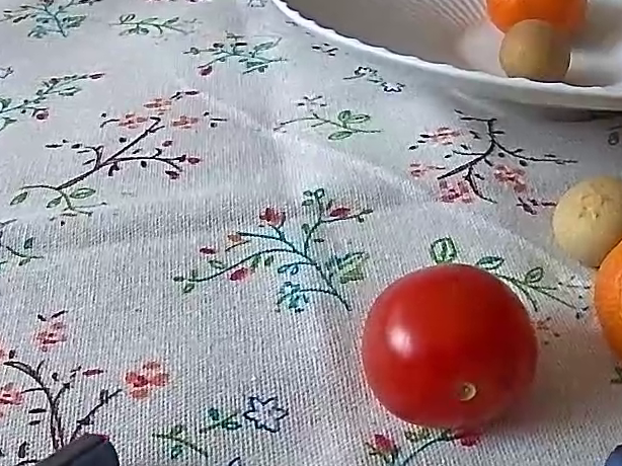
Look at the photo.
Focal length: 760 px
If the red tomato near (449, 344) and the beige fruit near (598, 218) were packed into a tray keeping their left-to-right order from the photo, which end would the beige fruit near (598, 218) go in, right or left?
right
If the image is turned a quarter turn counterclockwise, does the beige fruit near (598, 218) end up lower or higher than the red tomato near (449, 344)?
higher
If the small brown fruit near (532, 51) is ranked as more distant from the camera than the red tomato near (449, 344), is that ranking correct or wrong?
correct
